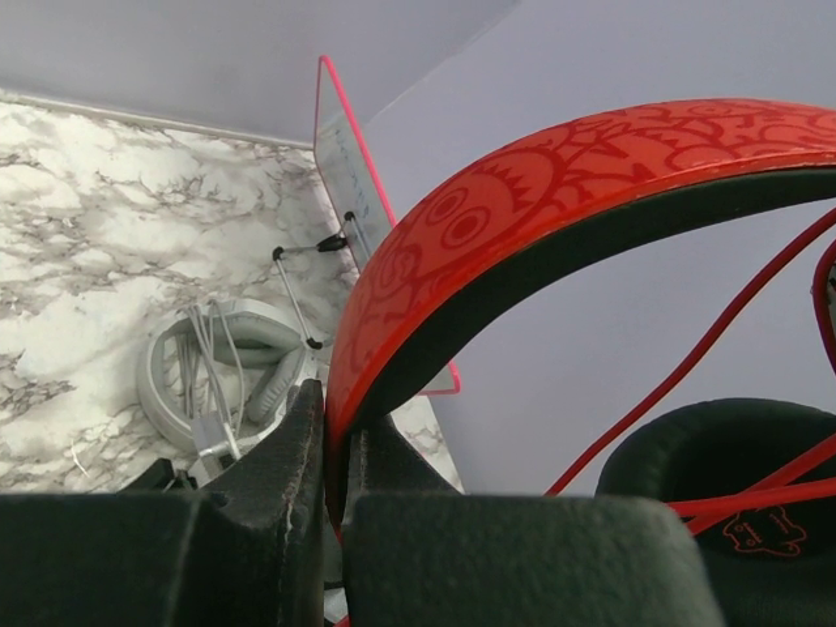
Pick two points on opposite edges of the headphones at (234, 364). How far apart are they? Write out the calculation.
Real span ≈ 19.5 cm
Endpoints: (154, 426), (294, 319)
Span in the image = √((294 - 154)² + (426 - 319)²) = 176 px
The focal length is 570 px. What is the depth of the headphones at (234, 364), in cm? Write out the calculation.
Depth = focal length · real span / span in the image = 570 · 19.5 / 176 = 63.2 cm
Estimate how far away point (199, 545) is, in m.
0.034
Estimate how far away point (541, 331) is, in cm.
87.2
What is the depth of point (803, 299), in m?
0.661
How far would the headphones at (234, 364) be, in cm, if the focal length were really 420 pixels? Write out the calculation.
Depth = focal length · real span / span in the image = 420 · 19.5 / 176 = 46.5 cm
